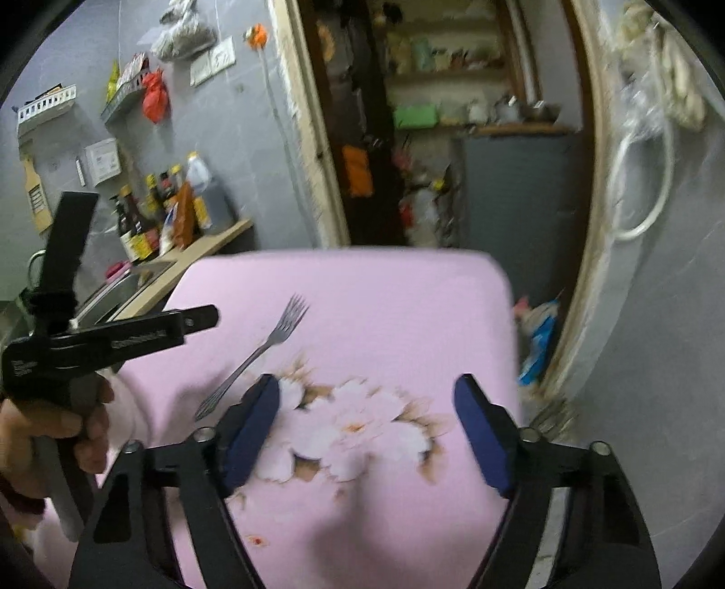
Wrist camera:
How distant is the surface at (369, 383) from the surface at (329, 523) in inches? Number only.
4.9
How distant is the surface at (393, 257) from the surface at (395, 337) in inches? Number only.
5.3
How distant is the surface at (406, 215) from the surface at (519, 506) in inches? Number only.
60.6
